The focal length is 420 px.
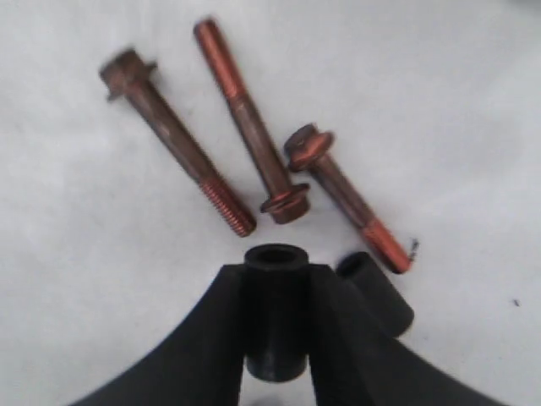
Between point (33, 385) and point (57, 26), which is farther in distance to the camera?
point (33, 385)

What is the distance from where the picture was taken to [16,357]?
157 millimetres

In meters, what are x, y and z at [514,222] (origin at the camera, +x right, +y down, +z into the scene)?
(0.110, 0.017, 0.191)

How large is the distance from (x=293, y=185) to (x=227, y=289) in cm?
6.5

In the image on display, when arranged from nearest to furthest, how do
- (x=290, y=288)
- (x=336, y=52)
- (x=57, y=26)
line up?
1. (x=290, y=288)
2. (x=57, y=26)
3. (x=336, y=52)

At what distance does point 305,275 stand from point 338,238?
0.074 m

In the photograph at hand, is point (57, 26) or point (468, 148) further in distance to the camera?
point (468, 148)

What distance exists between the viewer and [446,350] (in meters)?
0.194

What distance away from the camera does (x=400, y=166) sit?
0.175m

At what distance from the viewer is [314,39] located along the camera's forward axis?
15.7 cm

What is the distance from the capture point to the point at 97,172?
0.496 ft

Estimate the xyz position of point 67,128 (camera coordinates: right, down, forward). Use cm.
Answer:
(-7.1, -2.0, 14.6)

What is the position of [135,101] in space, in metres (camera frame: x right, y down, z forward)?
(-0.044, -0.027, 0.137)

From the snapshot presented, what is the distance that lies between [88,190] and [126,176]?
14 millimetres

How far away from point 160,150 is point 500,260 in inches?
6.23

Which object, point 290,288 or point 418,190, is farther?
point 418,190

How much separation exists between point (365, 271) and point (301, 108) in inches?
2.69

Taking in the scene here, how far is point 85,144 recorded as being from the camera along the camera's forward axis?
14.9 cm

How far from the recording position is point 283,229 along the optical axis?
170 millimetres

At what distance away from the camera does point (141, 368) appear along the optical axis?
7.0 cm

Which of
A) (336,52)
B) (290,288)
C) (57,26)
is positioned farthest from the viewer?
(336,52)

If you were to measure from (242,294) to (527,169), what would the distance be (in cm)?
15.1

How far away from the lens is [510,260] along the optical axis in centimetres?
19.4
